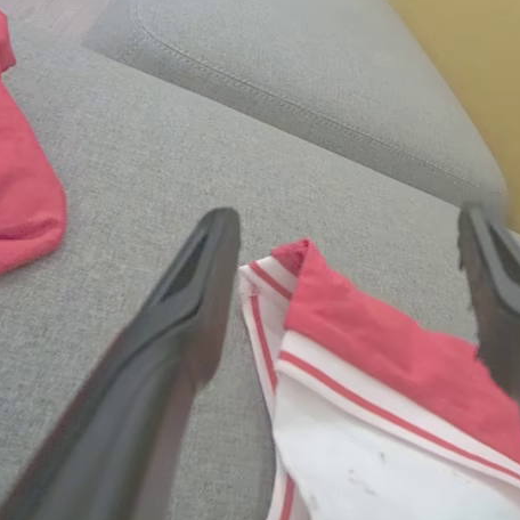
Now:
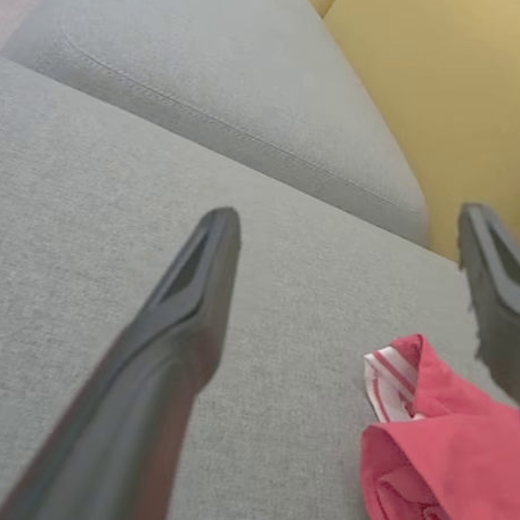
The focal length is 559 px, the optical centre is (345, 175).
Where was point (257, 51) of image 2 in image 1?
[328, 32]
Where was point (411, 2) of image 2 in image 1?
out of view
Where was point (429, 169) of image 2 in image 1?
[507, 146]
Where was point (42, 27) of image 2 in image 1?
[120, 19]
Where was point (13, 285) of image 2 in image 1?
[123, 279]
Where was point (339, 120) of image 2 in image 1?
[414, 99]
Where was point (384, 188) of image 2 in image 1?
[464, 168]
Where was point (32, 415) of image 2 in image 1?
hidden
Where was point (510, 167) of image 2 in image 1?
out of view
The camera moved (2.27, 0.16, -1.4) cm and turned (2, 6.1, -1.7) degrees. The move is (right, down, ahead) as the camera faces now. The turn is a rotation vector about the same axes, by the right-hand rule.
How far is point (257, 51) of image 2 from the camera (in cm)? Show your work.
Same point in image 1: (328, 32)
Lens distortion: small
Corrected for the turn = (328, 32) rotated by (-2, -6.1, 1.7) degrees = (272, 50)
Disparity in x = 272 - 257 = 15 px
Pixels from centre = 272 - 345 = -73 px
Depth = (focal length * move right - pixels from centre * move ahead) / disparity = (559 * 2.27 - (-73) * (-1.4)) / 15 = (1268.93 - 102.2) / 15 = 1166.73 / 15 = 77.8 cm
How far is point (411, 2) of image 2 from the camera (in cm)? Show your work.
Same point in image 1: out of view, so can't triangulate
Depth: about 123.4 cm
